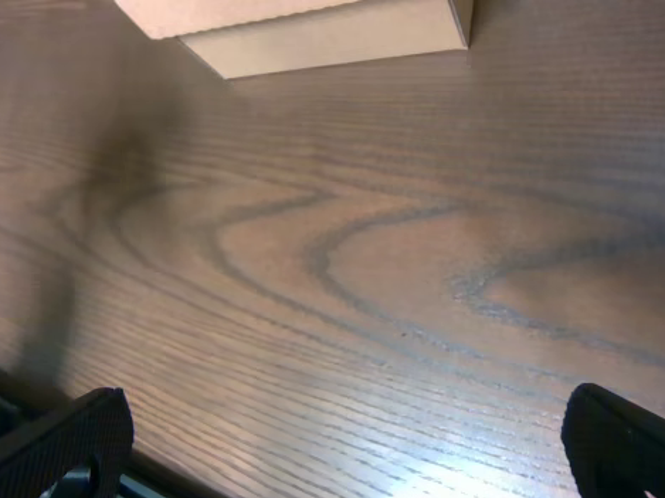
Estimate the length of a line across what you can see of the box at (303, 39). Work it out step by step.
Physical size ≈ 18.9 cm
Endpoints: (179, 39), (468, 39)
Size in the image = 468 - 179 = 289 px
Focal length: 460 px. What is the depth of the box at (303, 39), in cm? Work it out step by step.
Depth = focal length × physical size / size in the image = 460 × 18.9 / 289 = 30.1 cm
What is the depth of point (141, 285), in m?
0.357
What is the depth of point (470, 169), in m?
0.261
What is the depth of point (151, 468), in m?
0.315
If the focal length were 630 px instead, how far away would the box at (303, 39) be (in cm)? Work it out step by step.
Depth = focal length × physical size / size in the image = 630 × 18.9 / 289 = 41.2 cm
